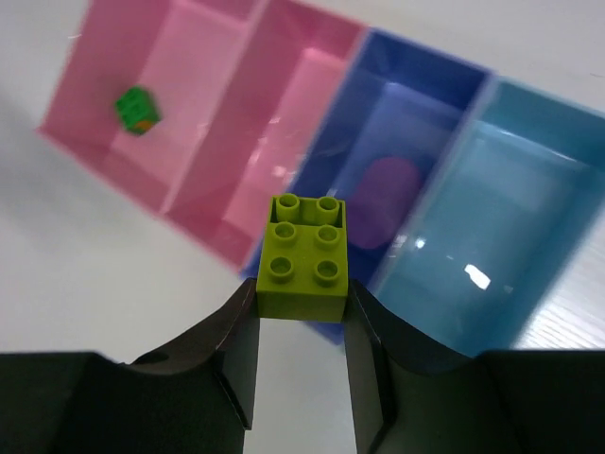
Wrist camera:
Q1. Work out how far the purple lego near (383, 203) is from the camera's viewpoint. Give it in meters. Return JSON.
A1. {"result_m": 0.238}

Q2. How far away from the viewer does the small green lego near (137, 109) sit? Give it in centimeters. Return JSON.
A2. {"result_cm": 33.2}

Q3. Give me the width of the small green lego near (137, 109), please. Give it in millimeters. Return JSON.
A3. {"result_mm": 38}

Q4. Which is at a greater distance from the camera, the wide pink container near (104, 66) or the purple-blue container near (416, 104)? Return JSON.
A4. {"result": "wide pink container"}

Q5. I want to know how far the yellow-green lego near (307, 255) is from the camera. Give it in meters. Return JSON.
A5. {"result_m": 0.133}

